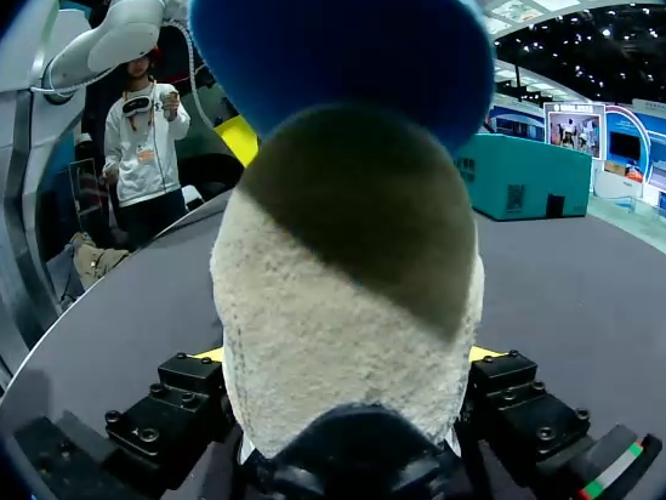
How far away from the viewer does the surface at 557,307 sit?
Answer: I'd estimate 14.8 centimetres.
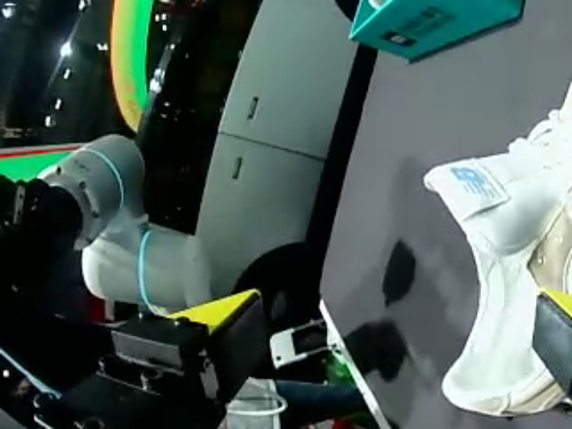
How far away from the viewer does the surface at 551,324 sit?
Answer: I'd estimate 8.4 centimetres.
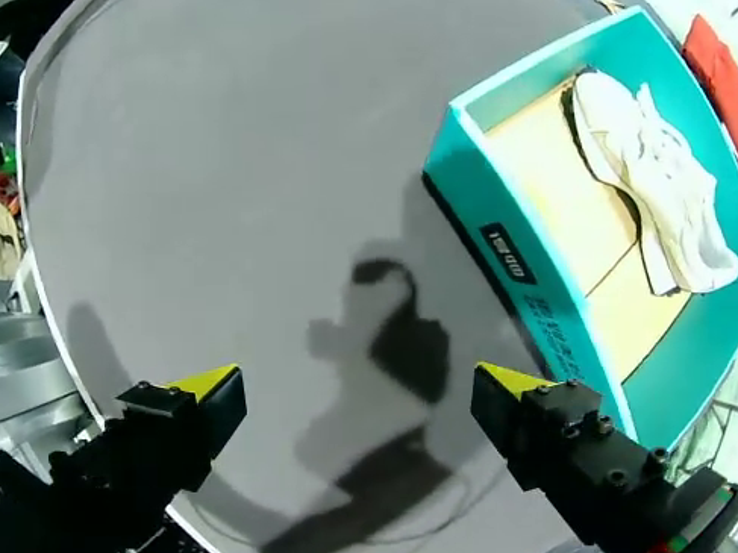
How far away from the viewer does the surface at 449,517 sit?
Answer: I'd estimate 32.7 centimetres.
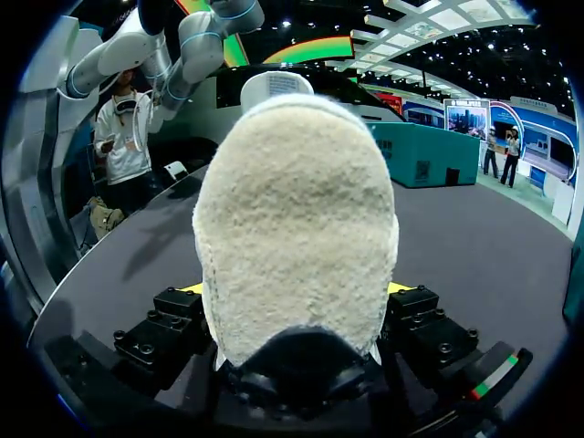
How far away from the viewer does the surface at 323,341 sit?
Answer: I'd estimate 4.6 centimetres.
